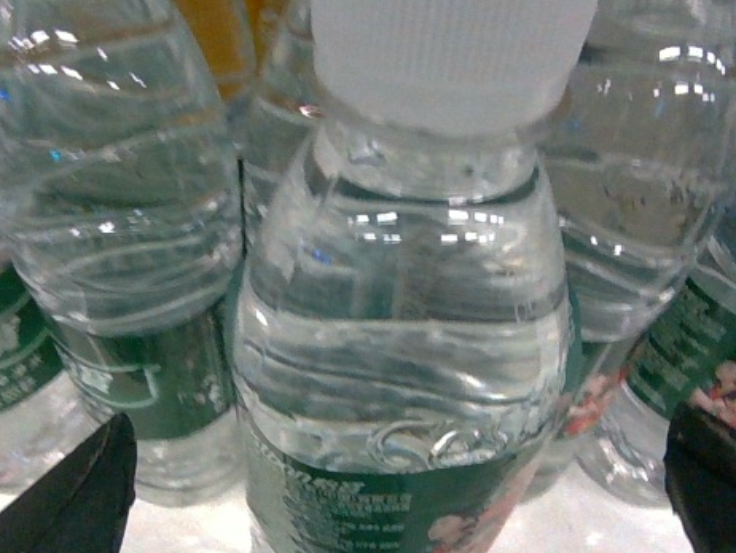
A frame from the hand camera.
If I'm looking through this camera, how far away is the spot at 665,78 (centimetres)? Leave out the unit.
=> 14.3
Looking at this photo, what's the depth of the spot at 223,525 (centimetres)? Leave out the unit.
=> 24.9
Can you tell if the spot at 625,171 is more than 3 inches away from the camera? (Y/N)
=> Y.
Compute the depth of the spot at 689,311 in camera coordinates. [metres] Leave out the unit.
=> 0.200
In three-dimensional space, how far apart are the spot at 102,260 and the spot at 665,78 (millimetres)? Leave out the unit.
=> 137
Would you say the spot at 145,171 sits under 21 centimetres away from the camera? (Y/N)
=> Y.
